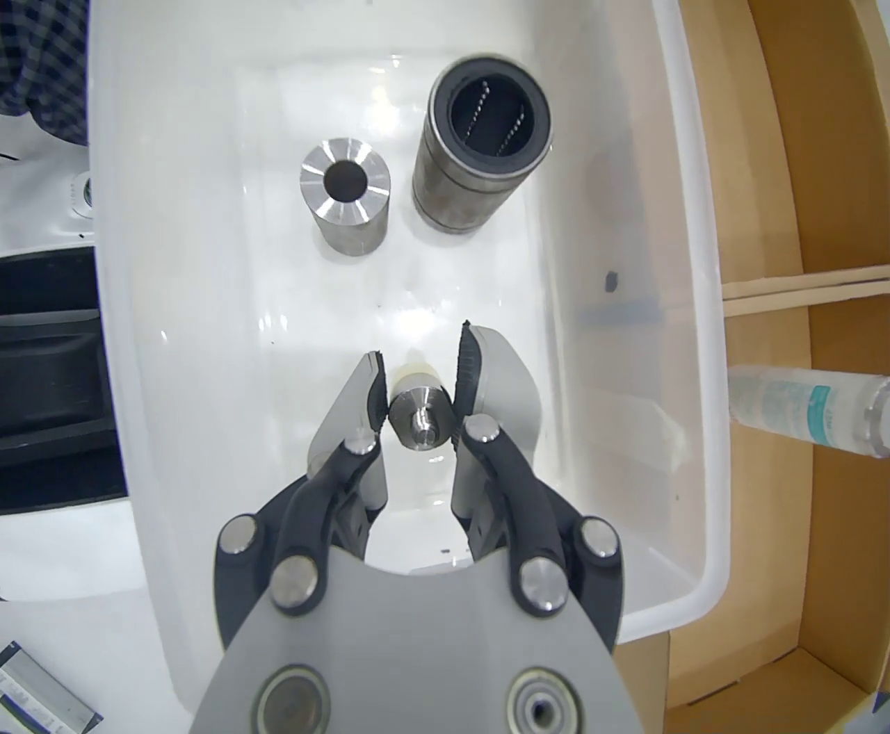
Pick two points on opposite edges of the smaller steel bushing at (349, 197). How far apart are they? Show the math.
Real size ≈ 3.5 cm
Edges: (303, 197), (389, 197)
Size in pixels = 389 − 303 = 86 px
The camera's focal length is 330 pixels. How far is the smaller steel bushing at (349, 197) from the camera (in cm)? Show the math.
Distance from the camera = focal length × real size ÷ size in pixels = 330 × 3.5 ÷ 86 = 13.4 cm
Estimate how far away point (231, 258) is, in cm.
17.3
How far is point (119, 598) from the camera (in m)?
0.405
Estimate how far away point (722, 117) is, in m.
0.214
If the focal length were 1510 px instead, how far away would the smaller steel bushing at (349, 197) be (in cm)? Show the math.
Distance from the camera = focal length × real size ÷ size in pixels = 1510 × 3.5 ÷ 86 = 61.5 cm
